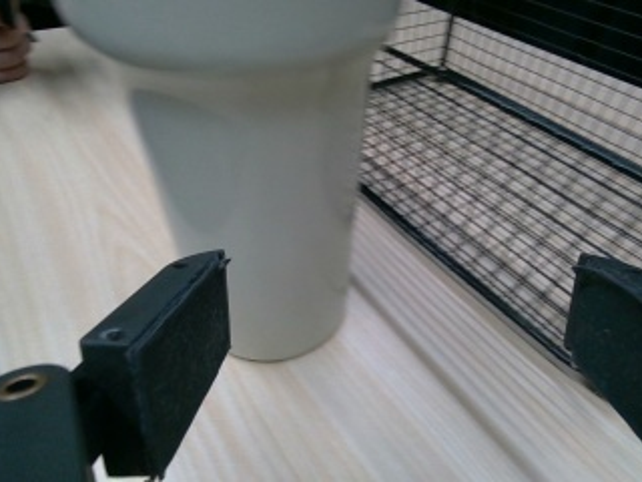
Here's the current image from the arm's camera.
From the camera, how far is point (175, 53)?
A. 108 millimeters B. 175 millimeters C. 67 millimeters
A

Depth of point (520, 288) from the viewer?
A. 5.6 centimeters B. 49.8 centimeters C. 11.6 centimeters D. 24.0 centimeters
D

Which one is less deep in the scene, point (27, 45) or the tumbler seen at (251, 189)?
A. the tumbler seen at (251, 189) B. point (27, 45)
A

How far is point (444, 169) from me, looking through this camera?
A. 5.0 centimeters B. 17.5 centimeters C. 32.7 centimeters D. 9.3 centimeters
C

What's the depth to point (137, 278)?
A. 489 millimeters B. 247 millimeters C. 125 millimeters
B

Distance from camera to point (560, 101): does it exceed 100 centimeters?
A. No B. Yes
A

